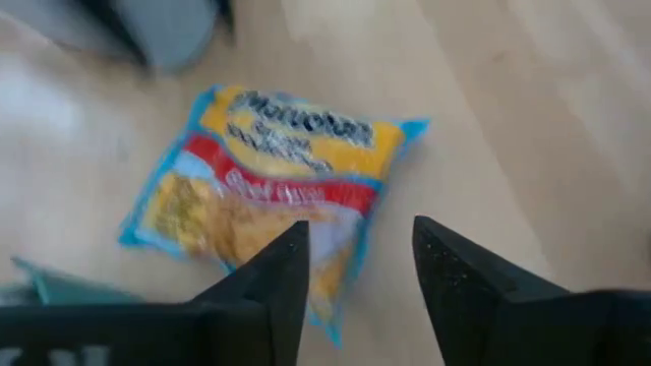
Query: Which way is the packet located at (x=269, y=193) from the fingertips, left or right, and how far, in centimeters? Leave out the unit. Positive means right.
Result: -4.1
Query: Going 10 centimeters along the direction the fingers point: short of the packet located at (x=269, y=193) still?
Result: no
